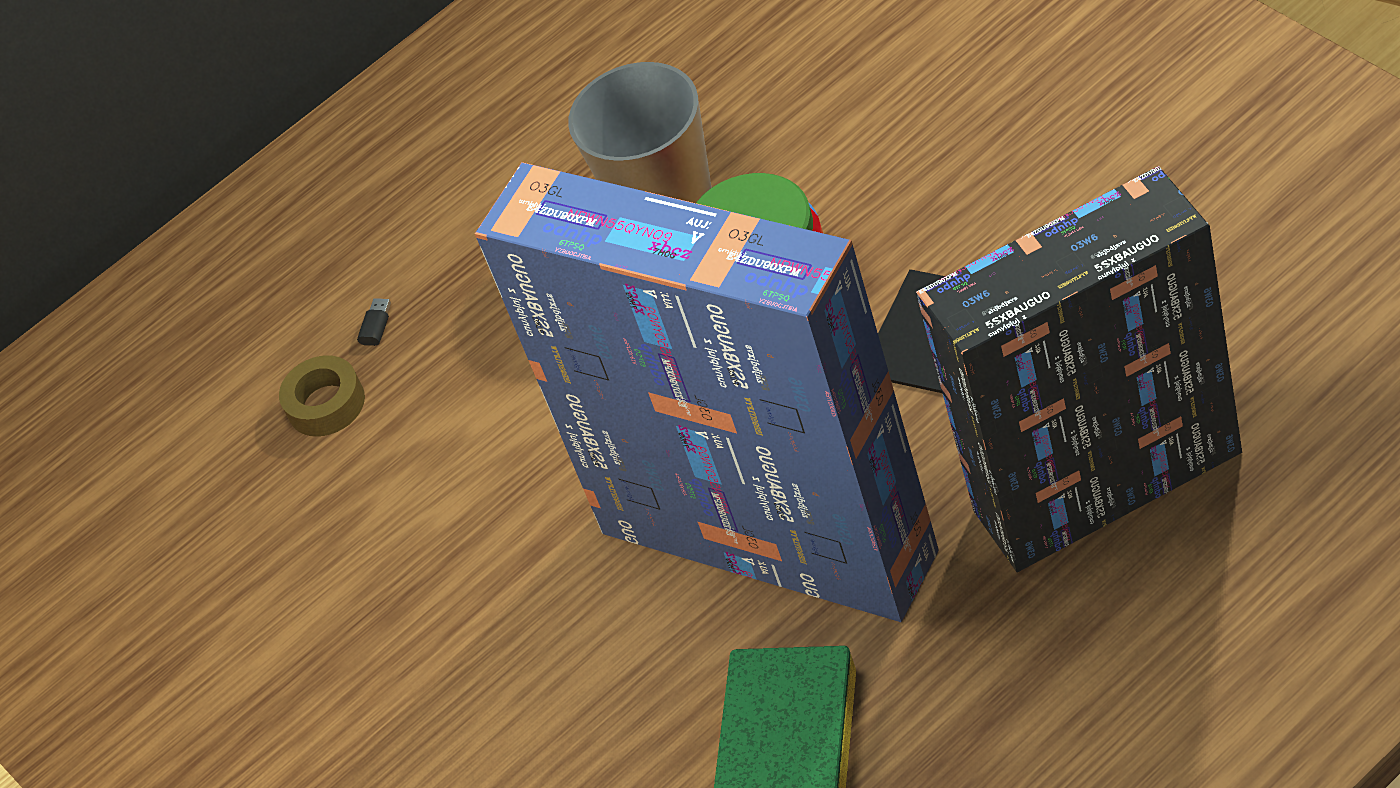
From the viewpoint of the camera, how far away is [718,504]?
183.1 centimetres

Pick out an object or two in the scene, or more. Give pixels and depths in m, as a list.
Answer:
- box (715,385): 1.721 m
- plug (374,323): 2.079 m

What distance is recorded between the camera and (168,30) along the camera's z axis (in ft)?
7.121

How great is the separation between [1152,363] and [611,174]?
417 mm

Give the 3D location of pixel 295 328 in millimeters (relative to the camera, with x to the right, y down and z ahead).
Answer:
(-280, -45, 2107)

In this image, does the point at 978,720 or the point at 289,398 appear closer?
the point at 978,720

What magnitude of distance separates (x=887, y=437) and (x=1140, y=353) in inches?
6.03

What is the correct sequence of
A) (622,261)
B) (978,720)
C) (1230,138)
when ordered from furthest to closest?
(1230,138)
(978,720)
(622,261)

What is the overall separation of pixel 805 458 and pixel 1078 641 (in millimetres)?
208

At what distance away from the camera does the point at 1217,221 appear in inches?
78.00

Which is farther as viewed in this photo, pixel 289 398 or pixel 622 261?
pixel 289 398

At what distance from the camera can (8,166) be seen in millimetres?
2137

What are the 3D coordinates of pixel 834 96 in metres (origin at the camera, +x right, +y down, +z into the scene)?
(0.094, -0.208, 2.129)

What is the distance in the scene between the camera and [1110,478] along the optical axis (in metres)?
1.821

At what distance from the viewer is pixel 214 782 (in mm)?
1883

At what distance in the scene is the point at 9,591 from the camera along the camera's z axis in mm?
2017

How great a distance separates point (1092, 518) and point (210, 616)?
571 mm

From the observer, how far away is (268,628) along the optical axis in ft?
6.393
